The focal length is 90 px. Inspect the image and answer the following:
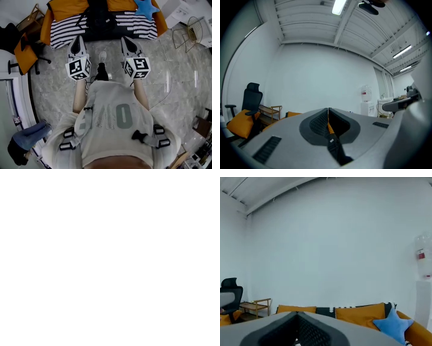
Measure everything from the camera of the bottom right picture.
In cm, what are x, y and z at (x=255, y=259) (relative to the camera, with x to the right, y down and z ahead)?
(-133.9, -6.0, 141.5)

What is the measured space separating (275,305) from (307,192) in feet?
6.739

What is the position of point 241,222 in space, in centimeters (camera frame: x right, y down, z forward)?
(-185.2, -98.8, 144.5)

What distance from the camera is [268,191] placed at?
1410mm

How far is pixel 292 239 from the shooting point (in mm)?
1335

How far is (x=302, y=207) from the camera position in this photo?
1394 millimetres

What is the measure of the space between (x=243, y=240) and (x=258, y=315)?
1643mm

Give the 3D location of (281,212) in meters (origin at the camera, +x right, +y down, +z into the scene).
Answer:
(-0.781, -0.941, 1.460)

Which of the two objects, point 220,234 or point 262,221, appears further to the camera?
point 262,221

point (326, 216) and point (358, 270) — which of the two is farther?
point (326, 216)

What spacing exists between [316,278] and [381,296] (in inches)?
32.80

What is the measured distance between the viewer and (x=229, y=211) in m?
1.103

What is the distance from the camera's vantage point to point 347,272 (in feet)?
3.754

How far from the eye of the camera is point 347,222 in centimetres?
123.4

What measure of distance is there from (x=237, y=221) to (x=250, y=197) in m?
0.638

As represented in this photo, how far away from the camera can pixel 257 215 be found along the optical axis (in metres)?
1.604

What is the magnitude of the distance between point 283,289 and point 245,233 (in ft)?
5.414

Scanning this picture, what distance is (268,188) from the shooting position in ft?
4.394

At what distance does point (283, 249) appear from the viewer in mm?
1335

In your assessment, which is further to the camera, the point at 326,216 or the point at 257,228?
the point at 257,228

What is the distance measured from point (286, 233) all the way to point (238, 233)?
120.4cm
